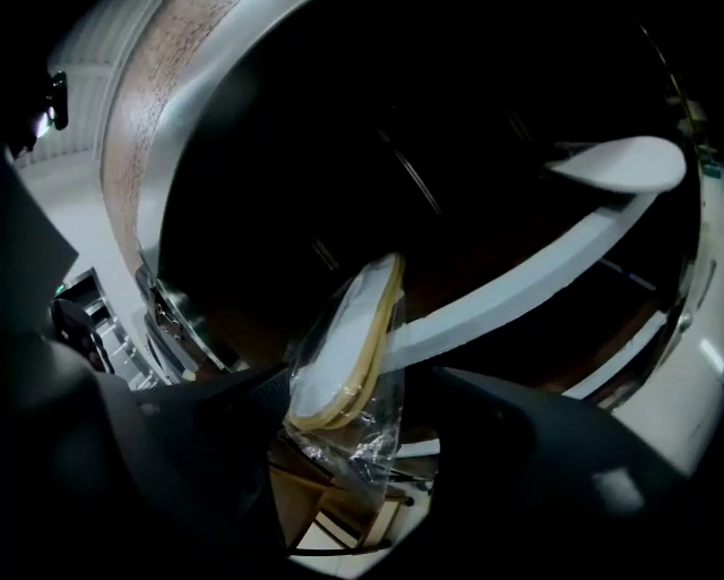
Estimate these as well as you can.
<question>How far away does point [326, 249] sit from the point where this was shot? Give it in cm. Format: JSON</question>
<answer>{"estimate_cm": 54.2}</answer>
